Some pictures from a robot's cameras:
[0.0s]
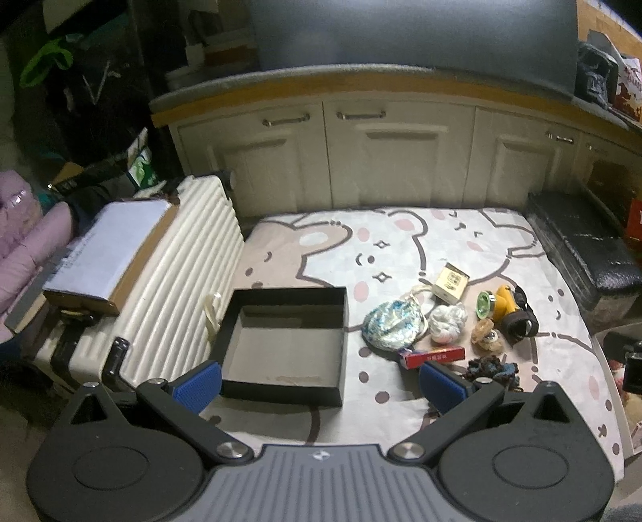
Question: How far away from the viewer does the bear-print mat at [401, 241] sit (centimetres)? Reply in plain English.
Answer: Roughly 64.0 centimetres.

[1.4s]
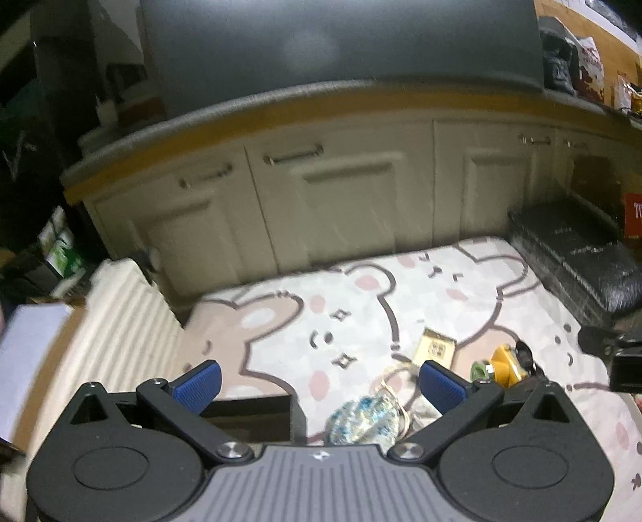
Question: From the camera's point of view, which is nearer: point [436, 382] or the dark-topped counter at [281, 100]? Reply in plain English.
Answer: The closer one is point [436, 382].

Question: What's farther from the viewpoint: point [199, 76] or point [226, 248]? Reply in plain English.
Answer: Point [226, 248], I'd say.

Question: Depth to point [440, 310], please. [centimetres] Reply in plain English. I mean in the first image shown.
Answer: It's about 45.2 centimetres away.

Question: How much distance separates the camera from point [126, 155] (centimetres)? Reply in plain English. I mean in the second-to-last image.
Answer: Approximately 50.6 centimetres.

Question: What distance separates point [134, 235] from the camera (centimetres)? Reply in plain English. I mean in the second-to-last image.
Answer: 37.9 centimetres or so.

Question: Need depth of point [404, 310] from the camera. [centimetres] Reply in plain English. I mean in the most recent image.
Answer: It's roughly 50.8 centimetres from the lens.

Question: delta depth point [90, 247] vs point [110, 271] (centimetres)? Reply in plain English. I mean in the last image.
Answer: Point [90, 247] sits 12.2 centimetres further back.

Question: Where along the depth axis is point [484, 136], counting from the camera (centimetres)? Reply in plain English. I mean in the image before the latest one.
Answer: Maybe 56.8 centimetres.

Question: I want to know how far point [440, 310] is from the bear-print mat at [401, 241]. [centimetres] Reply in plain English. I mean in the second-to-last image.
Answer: My estimate is 23.6 centimetres.

